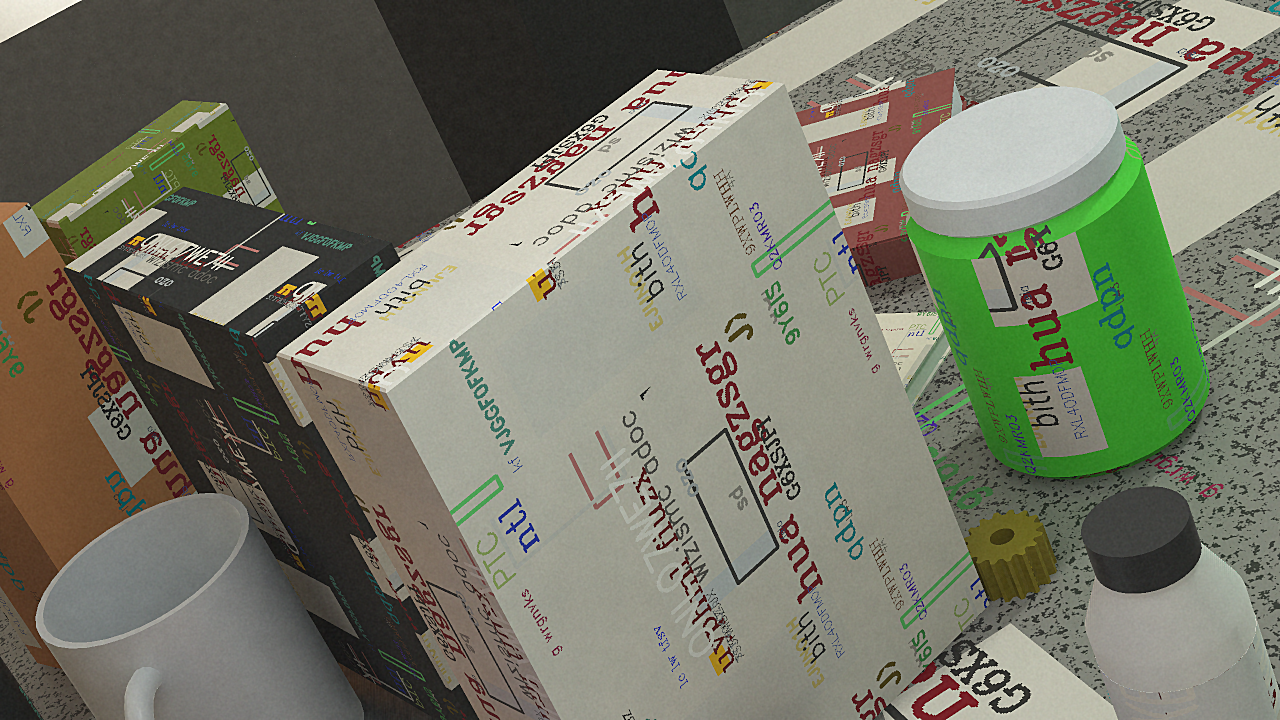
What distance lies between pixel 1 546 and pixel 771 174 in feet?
1.39

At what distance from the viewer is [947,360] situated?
2.954 ft

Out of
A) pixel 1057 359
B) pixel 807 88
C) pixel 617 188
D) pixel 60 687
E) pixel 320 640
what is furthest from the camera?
pixel 807 88

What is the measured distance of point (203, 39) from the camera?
4.48 meters

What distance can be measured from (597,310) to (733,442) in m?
0.07

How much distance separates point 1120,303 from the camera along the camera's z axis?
29.84 inches

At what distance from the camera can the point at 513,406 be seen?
0.62 meters

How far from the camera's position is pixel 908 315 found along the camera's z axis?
0.92 meters

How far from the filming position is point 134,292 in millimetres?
789

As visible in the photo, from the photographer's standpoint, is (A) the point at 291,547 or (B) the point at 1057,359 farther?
(A) the point at 291,547

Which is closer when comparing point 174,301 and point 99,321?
point 174,301

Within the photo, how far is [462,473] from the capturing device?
61.1 centimetres

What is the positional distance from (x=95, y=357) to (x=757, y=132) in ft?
1.21

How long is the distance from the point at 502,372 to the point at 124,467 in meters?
0.36

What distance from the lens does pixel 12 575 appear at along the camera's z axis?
0.93 metres

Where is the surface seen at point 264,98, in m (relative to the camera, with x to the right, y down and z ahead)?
(-0.688, -0.479, 4.017)

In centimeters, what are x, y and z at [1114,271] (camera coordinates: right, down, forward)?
(16.3, -3.0, 75.3)
